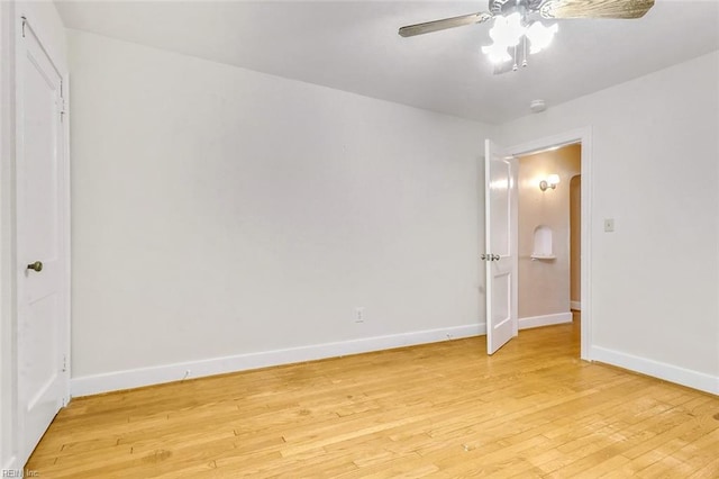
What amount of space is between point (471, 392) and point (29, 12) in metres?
3.23

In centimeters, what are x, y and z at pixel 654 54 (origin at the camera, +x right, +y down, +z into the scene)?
(209, -131, 266)

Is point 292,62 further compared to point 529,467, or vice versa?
point 292,62

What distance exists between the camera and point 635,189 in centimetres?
306

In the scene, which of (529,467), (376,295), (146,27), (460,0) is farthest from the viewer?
(376,295)

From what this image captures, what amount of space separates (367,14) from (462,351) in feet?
9.59

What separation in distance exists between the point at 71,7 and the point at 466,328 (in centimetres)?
416

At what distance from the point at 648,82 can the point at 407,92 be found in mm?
1917

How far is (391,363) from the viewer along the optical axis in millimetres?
3229

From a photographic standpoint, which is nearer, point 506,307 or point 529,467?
point 529,467

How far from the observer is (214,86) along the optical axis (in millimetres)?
2891

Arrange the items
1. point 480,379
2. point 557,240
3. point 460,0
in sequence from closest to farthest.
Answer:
point 460,0
point 480,379
point 557,240

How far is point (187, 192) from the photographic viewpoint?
279 cm

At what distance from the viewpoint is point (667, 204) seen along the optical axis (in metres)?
2.87

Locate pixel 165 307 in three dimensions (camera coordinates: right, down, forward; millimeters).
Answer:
(-1408, 494, 2730)

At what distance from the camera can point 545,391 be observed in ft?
8.56

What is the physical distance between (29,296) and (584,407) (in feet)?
10.3

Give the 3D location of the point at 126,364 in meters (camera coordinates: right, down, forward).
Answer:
(-1.62, 0.87, 2.61)

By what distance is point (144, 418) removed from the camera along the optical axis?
219cm

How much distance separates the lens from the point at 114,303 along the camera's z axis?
8.44 feet

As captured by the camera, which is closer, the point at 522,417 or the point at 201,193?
the point at 522,417

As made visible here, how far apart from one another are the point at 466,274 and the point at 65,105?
12.2ft

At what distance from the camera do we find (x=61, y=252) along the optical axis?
2271 millimetres
